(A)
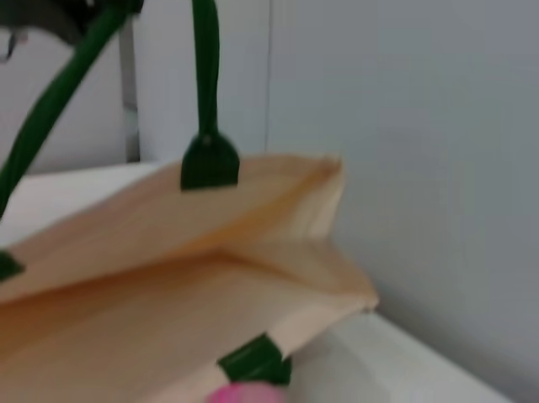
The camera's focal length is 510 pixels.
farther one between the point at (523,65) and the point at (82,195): The point at (82,195).
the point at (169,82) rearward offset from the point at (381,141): 349 mm.
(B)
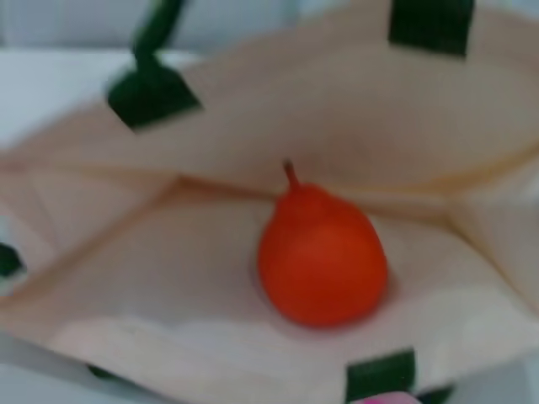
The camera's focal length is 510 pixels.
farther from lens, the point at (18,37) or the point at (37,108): The point at (18,37).
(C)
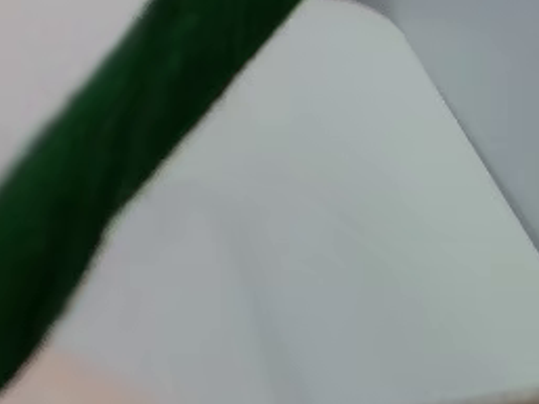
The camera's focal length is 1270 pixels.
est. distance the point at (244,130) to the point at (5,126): 109 mm.
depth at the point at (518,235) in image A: 380 mm.
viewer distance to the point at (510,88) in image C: 618 mm.
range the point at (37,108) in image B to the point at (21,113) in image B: 20 mm.
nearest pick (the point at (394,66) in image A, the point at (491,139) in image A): The point at (491,139) in image A.
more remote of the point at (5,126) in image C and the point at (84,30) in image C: The point at (84,30) in image C.
